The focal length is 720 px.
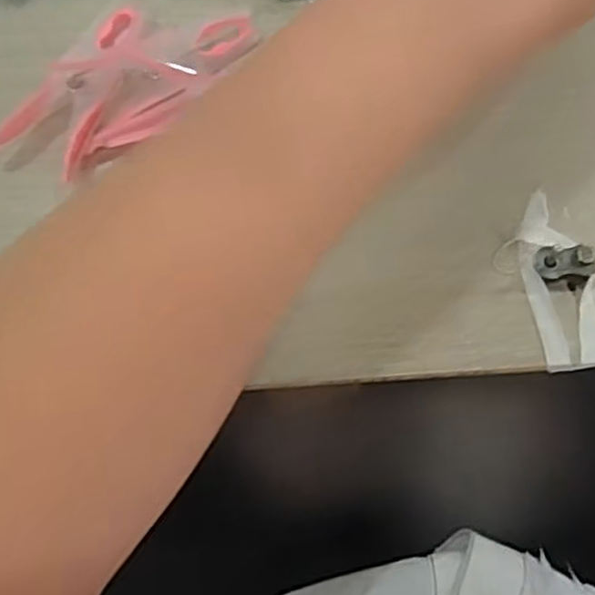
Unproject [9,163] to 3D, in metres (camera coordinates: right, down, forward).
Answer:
(-0.109, -0.053, 0.282)

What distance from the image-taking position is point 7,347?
0.185m

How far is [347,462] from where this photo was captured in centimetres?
42.9

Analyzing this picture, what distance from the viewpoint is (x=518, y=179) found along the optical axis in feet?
0.867

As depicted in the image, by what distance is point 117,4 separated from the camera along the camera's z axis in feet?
0.948

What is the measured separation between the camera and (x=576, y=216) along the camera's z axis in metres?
0.260

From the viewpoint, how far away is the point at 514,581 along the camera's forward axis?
33.3cm

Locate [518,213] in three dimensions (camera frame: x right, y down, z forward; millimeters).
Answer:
(84, -32, 262)

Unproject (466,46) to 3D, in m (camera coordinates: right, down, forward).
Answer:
(0.047, -0.070, 0.188)

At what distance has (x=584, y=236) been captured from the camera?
25.8 centimetres

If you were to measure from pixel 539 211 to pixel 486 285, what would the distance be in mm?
36

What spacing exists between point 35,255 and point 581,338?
0.179 meters

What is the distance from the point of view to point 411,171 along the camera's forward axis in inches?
10.60

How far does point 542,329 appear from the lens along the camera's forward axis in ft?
0.829
